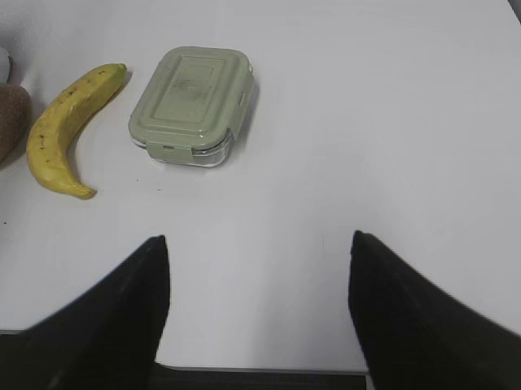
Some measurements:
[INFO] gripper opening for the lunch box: 10.8 cm
